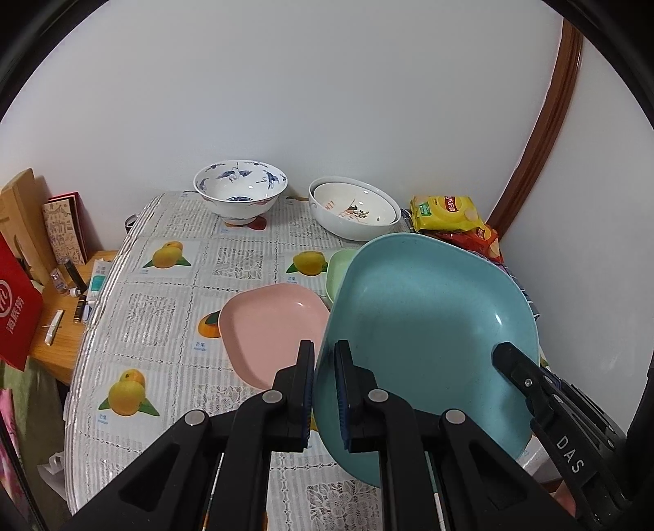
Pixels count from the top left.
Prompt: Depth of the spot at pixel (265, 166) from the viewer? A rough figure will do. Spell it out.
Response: Forty-eight centimetres

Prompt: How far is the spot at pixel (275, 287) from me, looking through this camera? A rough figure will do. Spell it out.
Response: Thirty-four centimetres

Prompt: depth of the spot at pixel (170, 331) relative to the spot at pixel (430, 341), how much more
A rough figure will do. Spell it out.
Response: Thirteen centimetres

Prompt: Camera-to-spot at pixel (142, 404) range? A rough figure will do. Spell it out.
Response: Twenty-one centimetres

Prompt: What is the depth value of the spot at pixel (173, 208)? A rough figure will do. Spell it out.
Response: Forty-five centimetres

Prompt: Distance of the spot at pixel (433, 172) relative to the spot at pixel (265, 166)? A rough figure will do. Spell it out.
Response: Forty-two centimetres

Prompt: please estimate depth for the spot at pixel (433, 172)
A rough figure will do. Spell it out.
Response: Fifty-six centimetres

